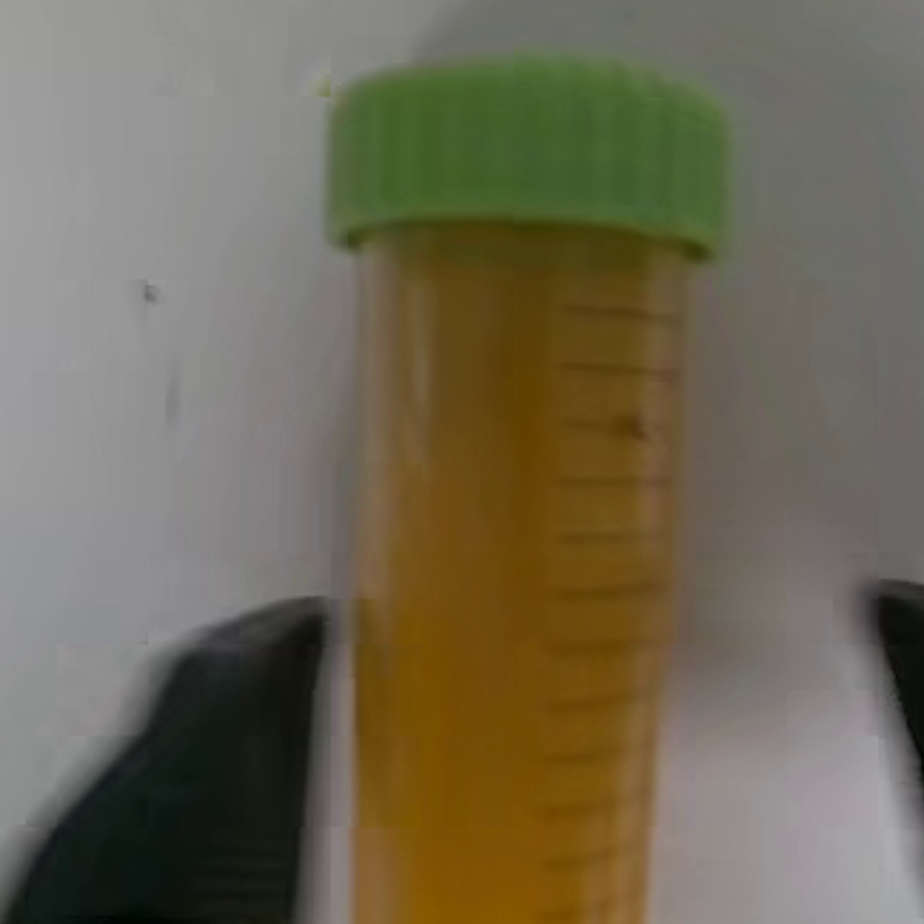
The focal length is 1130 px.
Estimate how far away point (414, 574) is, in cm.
9.3
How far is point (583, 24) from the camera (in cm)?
10.4
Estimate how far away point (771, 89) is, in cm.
10.2
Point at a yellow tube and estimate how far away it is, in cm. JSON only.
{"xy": [523, 340], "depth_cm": 8.8}
